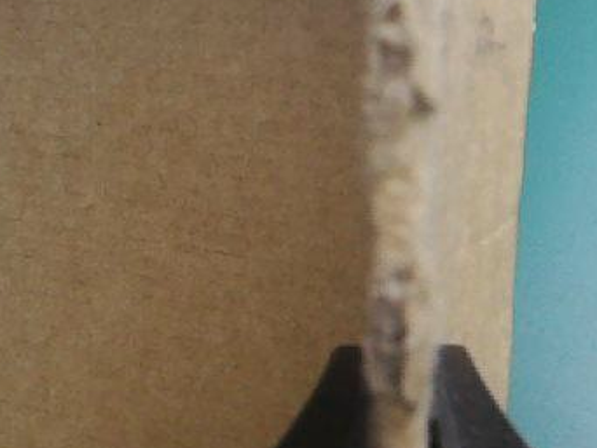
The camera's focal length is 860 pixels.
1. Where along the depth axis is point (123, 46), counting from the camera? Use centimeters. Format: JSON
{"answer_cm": 19.8}
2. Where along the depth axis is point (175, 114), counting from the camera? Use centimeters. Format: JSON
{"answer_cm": 19.7}
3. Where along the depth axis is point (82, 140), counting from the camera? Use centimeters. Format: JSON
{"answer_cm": 20.6}
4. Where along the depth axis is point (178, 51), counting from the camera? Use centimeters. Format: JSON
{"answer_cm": 19.4}
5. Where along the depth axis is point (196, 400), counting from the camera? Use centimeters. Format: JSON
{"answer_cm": 20.8}
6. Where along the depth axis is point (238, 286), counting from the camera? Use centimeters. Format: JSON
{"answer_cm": 19.9}
